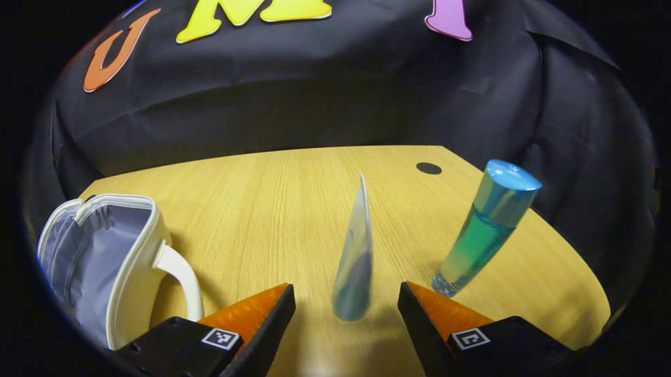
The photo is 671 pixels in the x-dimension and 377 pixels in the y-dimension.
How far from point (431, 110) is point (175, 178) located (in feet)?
2.024

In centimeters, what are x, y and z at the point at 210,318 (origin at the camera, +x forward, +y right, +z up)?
(8.1, -7.1, -7.8)

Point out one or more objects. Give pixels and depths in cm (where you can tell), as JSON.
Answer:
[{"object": "small white suitcase", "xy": [101, 250]}, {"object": "pale blue tube", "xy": [354, 256]}, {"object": "blue-green bottle", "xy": [486, 227], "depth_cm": 11.3}, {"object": "wooden table", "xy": [273, 202], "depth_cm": 30.3}]

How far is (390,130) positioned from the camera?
19.50 inches

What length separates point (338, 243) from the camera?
0.235 metres

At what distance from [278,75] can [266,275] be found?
405mm

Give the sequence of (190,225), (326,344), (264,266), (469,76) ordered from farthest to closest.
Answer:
(469,76) → (190,225) → (264,266) → (326,344)

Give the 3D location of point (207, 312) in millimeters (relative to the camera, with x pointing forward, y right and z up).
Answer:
(144, -128, -131)

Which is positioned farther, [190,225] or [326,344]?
[190,225]

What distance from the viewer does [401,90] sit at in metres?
0.429

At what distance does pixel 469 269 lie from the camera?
0.441 ft

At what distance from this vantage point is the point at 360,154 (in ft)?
1.527

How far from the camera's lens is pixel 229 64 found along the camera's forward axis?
12.91 inches

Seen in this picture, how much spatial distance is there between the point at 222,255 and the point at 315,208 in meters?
0.144

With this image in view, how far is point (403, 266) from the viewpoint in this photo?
0.205 meters

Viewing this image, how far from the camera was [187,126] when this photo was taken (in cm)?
38.1

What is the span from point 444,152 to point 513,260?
388mm

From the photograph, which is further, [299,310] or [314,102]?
[314,102]
